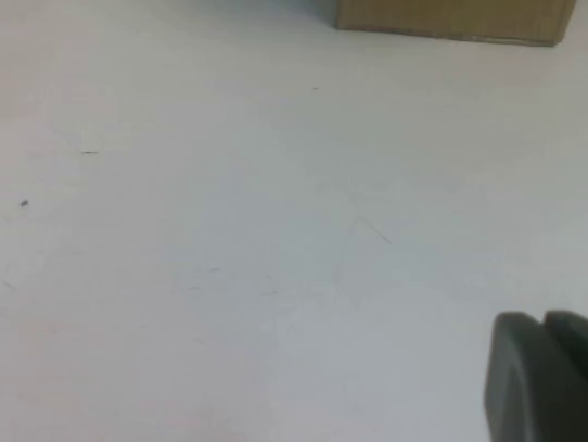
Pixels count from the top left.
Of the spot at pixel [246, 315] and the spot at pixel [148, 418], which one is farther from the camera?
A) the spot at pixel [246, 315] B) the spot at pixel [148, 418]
A
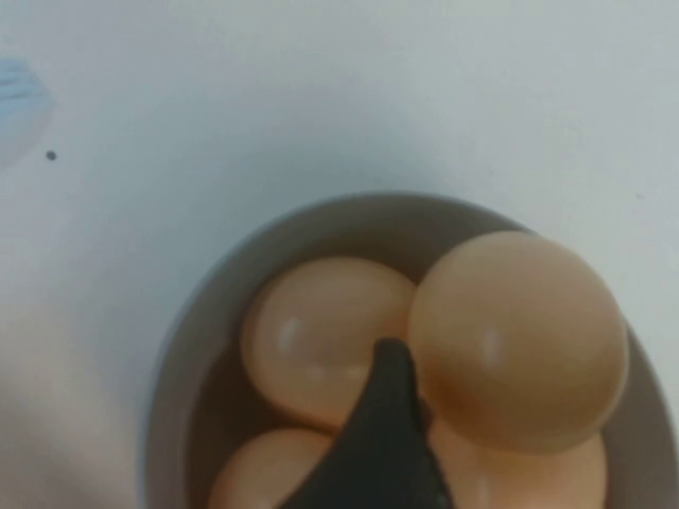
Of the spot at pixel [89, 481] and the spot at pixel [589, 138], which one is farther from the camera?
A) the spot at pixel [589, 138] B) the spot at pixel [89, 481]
A
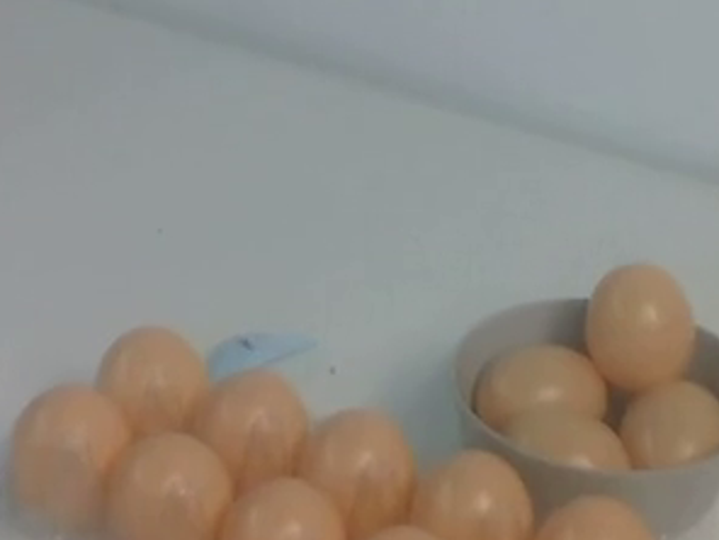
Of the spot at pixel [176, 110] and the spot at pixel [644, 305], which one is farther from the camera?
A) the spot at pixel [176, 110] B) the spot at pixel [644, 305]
A
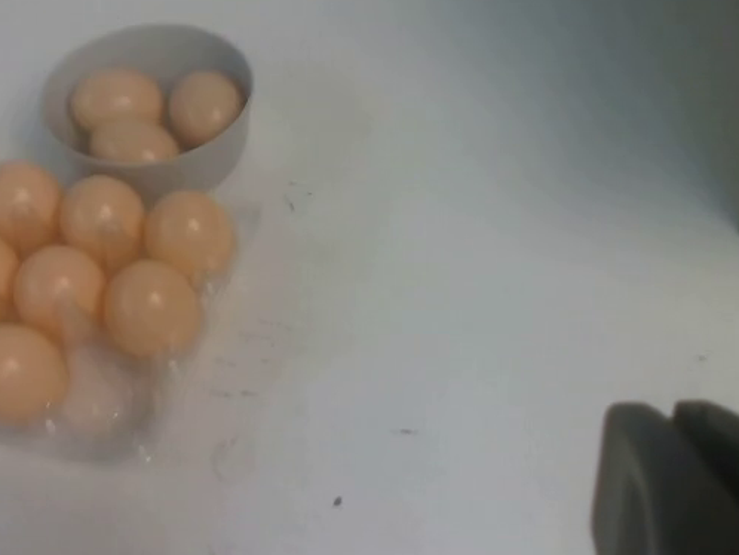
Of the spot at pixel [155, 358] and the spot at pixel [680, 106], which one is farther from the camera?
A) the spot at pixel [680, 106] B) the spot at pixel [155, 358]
A
